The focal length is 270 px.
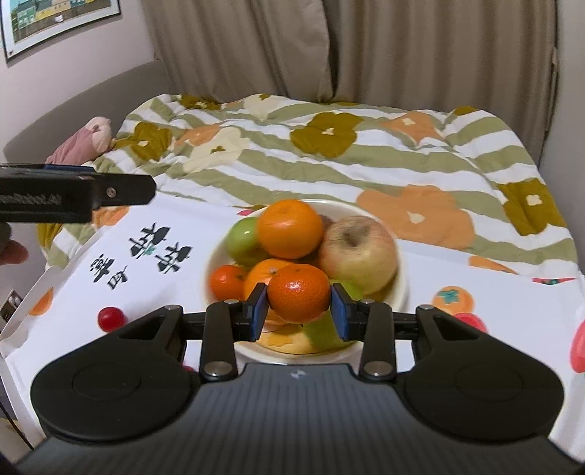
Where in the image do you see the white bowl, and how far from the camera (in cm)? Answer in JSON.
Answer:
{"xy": [397, 289], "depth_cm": 22.3}

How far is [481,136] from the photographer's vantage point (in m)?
0.731

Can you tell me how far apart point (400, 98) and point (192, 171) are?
3.097ft

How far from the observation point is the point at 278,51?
1.079 meters

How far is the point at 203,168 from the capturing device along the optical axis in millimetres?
874

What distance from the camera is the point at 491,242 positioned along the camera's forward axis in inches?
18.80

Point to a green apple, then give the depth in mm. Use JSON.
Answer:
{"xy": [243, 238], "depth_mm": 268}

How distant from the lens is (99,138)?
873 millimetres

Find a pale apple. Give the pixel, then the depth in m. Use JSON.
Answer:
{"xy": [358, 250], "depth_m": 0.219}

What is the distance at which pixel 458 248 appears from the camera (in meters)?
0.494

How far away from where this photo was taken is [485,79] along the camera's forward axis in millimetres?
839

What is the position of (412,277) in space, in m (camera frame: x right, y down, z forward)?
(0.121, 0.055, 0.265)

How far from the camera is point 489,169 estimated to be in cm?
68.9

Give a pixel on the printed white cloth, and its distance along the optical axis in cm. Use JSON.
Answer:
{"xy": [146, 278], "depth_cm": 30.6}

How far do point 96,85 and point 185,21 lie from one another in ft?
2.013

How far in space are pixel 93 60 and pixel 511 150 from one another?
193.9 cm

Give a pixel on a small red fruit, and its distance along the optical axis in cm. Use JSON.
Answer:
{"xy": [110, 318], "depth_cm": 23.9}

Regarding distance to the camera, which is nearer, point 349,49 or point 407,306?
point 407,306

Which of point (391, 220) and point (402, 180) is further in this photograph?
point (402, 180)

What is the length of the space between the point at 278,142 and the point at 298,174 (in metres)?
0.213

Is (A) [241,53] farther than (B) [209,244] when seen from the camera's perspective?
Yes

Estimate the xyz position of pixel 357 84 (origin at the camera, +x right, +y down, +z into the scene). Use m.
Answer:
(0.275, -0.645, 1.102)

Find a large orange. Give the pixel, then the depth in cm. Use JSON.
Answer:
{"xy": [291, 228], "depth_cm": 22.9}
